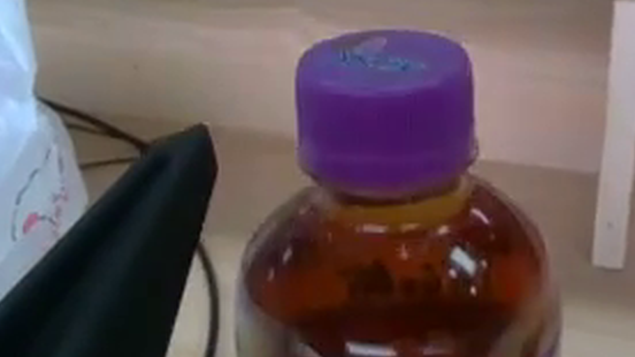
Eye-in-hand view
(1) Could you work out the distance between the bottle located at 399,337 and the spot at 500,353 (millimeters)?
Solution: 17 mm.
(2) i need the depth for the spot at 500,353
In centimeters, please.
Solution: 12.1 cm.
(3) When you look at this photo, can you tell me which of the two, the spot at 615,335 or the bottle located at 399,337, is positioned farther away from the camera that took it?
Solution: The spot at 615,335.
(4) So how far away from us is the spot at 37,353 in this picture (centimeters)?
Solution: 8.8 cm.
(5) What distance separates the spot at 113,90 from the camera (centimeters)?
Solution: 66.8 cm.
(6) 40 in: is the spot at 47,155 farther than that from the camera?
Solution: No.
